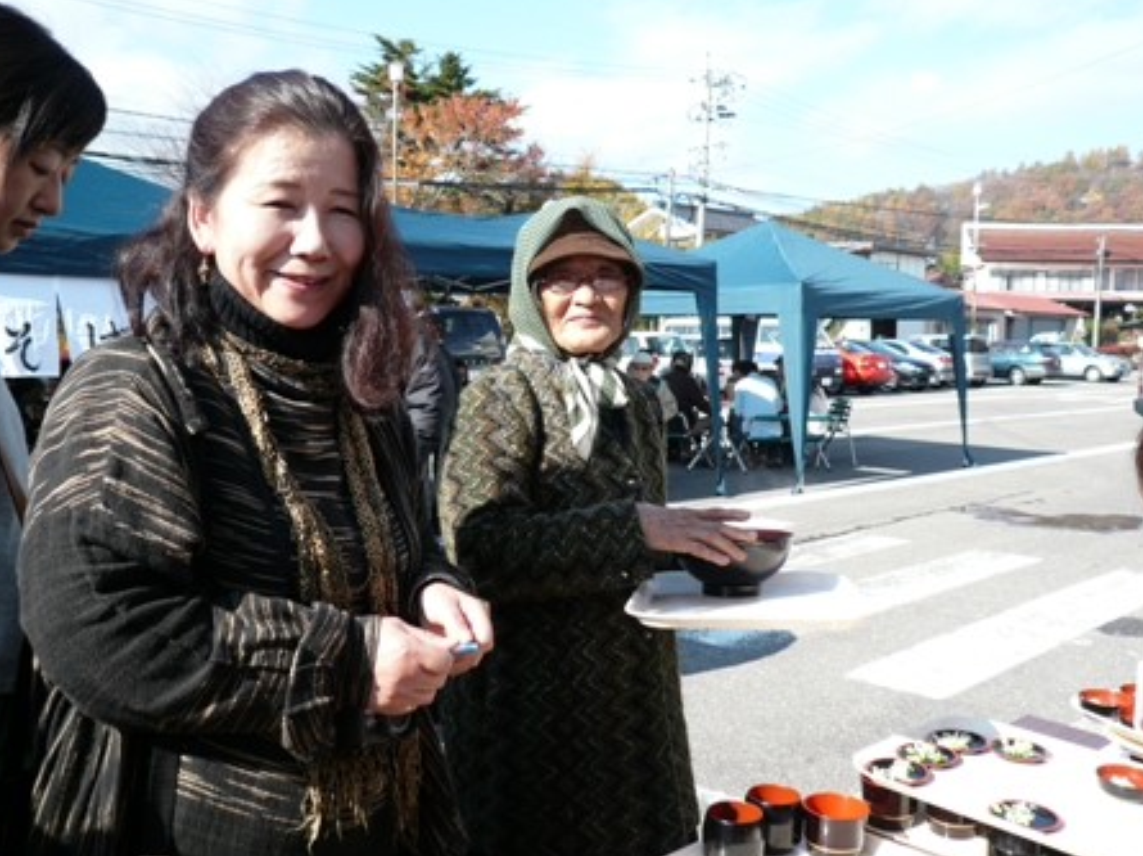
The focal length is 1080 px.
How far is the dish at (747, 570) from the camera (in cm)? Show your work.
Endpoints: (686, 570), (792, 533)
Actual size ≈ 14.8 cm
Size in pixels = √((792 - 686)² + (570 - 533)²) = 112 px
Distance from the camera = focal length × actual size / size in pixels = 1080 × 14.8 / 112 = 142.7 cm
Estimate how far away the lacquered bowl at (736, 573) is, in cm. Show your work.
Endpoints: (686, 570), (792, 533)
Actual size ≈ 14.7 cm
Size in pixels = √((792 - 686)² + (570 - 533)²) = 112 px
Distance from the camera = focal length × actual size / size in pixels = 1080 × 14.7 / 112 = 141.8 cm
